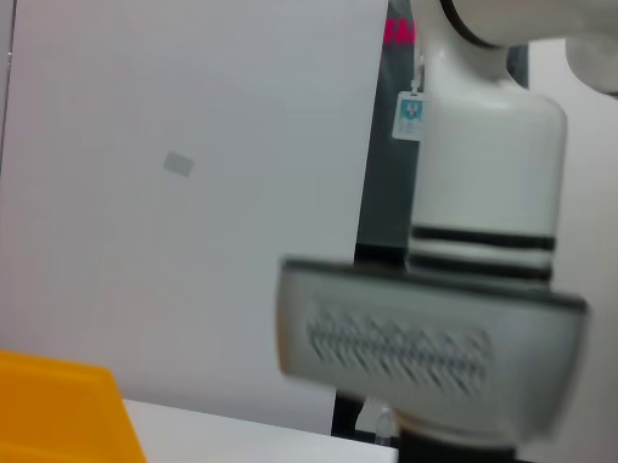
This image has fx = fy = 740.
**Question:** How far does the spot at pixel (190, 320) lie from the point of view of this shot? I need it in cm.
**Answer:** 80.8 centimeters

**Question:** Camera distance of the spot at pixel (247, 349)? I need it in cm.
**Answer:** 80.6 centimeters

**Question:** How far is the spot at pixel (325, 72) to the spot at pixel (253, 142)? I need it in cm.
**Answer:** 10.5 centimeters

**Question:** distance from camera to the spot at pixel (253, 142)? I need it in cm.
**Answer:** 79.0 centimeters

